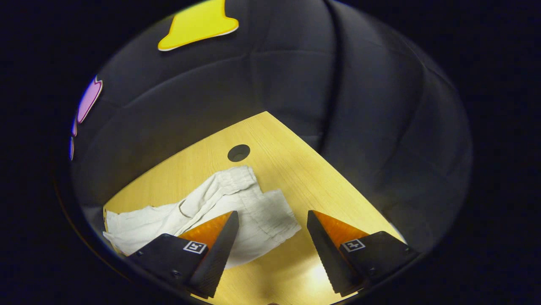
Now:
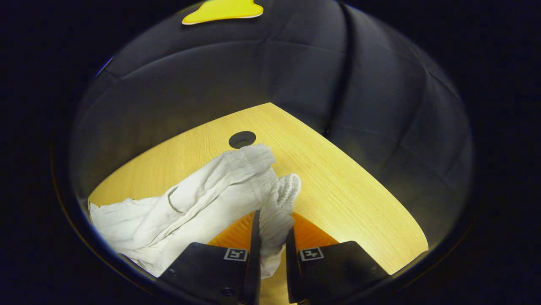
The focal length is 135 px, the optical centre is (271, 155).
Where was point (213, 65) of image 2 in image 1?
[204, 84]
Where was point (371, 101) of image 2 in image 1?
[365, 102]
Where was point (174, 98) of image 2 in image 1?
[175, 118]
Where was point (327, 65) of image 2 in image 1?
[319, 68]
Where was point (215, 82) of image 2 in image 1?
[209, 100]
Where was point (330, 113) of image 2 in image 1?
[326, 117]
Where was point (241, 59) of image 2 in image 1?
[230, 75]
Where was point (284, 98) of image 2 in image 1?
[279, 106]
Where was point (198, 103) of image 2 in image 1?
[197, 120]
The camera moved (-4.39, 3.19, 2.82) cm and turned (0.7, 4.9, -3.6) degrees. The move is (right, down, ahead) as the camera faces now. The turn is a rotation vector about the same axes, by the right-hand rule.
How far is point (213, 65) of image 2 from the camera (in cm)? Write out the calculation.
Match in image 1: (204, 84)
Lens distortion: too large to triangulate
Depth by eye: about 23.6 cm
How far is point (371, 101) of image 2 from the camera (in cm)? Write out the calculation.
Match in image 1: (365, 102)
Lens distortion: too large to triangulate
Depth by eye: about 31.1 cm
